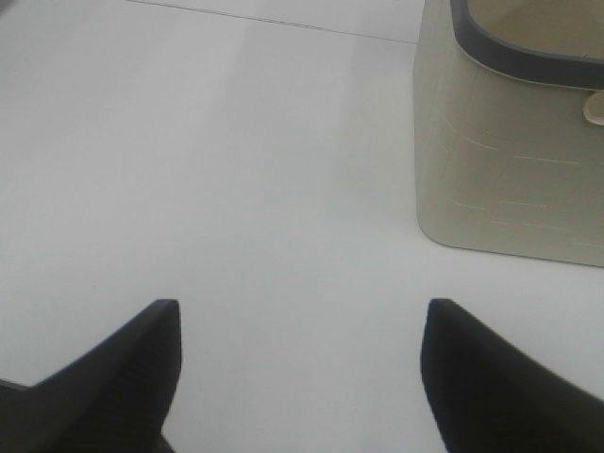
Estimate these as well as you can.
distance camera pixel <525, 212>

~383 mm.

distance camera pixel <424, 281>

~417 mm.

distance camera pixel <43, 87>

~578 mm.

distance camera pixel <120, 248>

~428 mm.

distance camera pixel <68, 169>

~489 mm.

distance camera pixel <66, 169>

~489 mm.

